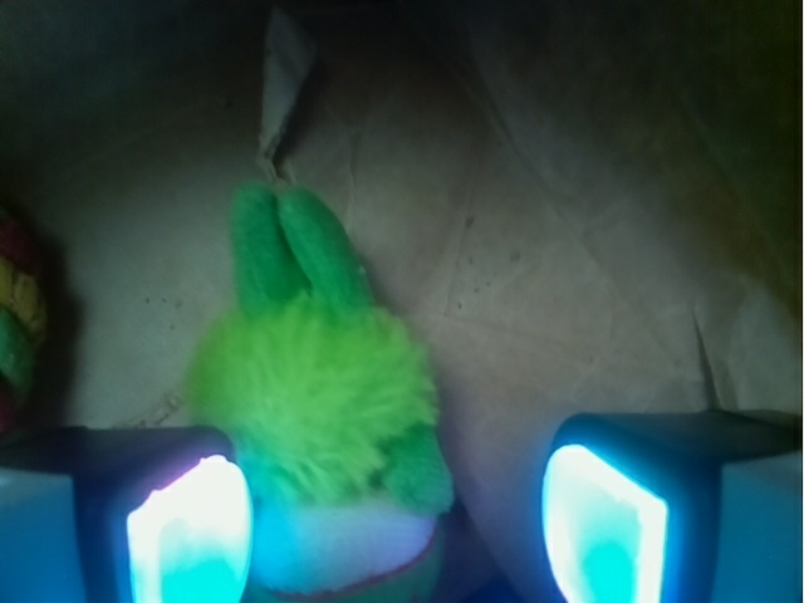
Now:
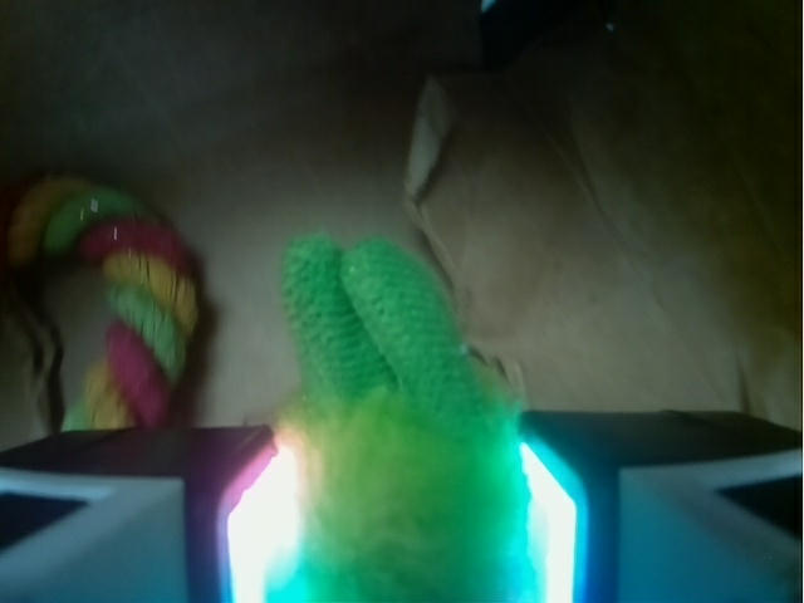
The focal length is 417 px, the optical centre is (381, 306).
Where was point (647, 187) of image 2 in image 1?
[568, 119]
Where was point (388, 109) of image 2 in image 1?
[263, 59]
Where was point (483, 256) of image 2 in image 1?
[374, 218]
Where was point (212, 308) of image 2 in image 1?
[73, 302]
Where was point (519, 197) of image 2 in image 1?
[416, 145]
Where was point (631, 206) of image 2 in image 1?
[552, 144]
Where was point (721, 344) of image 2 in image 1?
[671, 299]
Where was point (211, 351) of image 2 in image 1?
[74, 352]
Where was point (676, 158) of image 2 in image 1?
[597, 80]
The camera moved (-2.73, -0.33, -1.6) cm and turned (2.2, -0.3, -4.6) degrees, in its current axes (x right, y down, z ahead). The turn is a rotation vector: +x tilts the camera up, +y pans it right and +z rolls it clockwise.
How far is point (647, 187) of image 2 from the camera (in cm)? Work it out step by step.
Same point in image 1: (568, 119)
Lens distortion: too large to triangulate
Depth ≈ 11.4 cm
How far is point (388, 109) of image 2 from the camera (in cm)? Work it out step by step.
Same point in image 1: (263, 59)
Lens distortion: too large to triangulate
Depth ≈ 12.3 cm
